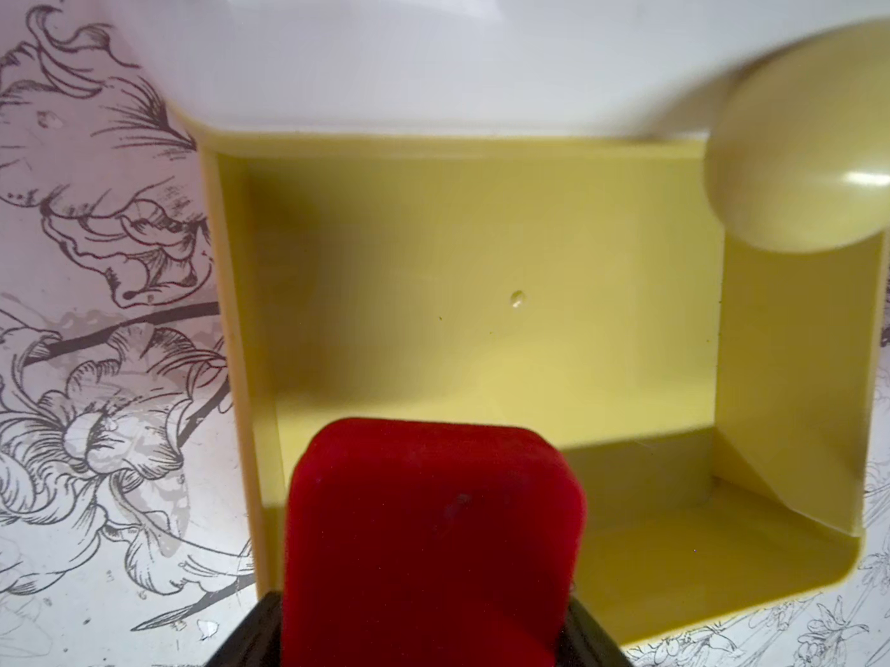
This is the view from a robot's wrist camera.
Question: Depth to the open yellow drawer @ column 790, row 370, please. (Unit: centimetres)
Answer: About 15.8 centimeters.

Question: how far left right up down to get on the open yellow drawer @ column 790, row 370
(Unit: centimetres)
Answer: Translate 13.6 centimeters to the right and 1.8 centimeters up.

